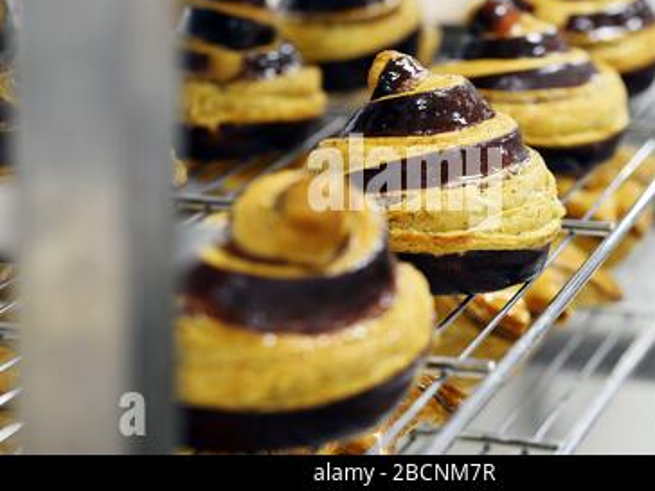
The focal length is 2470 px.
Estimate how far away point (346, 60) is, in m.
1.088
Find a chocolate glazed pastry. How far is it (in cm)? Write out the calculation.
Location: (299, 322)
Opposite edges: (234, 452), (357, 189)
Apparent size = √((357 − 234)² + (452 − 189)²) = 290 px
Actual size ≈ 8.7 cm
Depth = focal length × actual size / apparent size = 2470 × 8.7 / 290 = 74.1 cm
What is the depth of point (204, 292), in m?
0.734
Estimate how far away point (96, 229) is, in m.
0.637
